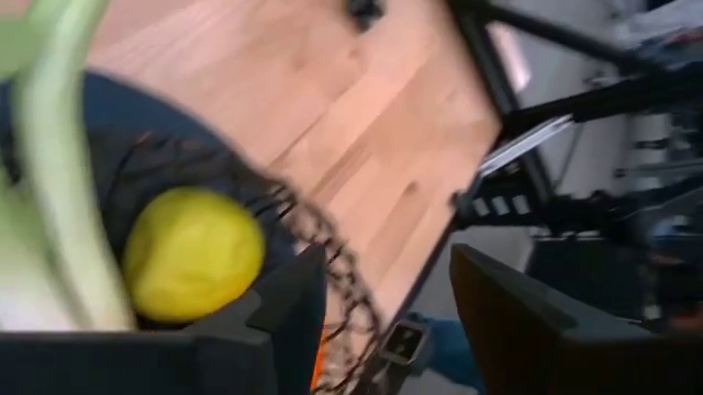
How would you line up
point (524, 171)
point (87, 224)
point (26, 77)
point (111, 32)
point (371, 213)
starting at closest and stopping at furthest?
1. point (26, 77)
2. point (87, 224)
3. point (111, 32)
4. point (371, 213)
5. point (524, 171)

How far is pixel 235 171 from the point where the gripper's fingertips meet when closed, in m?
0.122

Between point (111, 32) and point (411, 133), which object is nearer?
point (111, 32)

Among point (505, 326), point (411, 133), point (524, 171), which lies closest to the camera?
point (505, 326)

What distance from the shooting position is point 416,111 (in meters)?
0.471

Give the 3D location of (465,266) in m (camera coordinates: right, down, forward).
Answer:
(0.029, 0.017, 0.094)

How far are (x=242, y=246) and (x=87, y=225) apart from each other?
7.4 centimetres

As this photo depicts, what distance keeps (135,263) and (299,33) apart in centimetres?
27.0

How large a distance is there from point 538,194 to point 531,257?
1986mm

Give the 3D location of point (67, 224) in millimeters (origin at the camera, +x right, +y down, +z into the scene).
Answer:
(-112, 9, 138)

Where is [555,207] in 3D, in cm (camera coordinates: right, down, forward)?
(39.9, 1.3, 70.2)

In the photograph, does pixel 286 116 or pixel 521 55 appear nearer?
pixel 286 116

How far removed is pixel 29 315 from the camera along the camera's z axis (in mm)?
132

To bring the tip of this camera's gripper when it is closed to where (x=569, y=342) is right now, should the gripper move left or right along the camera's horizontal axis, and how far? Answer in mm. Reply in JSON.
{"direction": "right", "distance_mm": 23}

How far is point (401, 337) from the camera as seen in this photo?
394 mm

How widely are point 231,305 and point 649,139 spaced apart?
228.57 inches

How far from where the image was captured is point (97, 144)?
0.163m

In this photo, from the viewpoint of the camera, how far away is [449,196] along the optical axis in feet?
1.668

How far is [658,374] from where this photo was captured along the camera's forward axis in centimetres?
4.0

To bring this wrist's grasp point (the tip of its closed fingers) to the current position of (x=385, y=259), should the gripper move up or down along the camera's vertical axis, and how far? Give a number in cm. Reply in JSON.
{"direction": "down", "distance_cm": 4.9}

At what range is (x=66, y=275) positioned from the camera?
142 mm

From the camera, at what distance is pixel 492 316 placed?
7.9 centimetres

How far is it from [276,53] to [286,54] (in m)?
0.011

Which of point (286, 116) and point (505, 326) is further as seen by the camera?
point (286, 116)

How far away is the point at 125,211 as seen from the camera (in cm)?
22.2

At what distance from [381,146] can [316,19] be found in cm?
15.4

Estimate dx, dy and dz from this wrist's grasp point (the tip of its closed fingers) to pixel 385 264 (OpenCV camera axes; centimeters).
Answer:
(2.6, 5.5, 30.5)
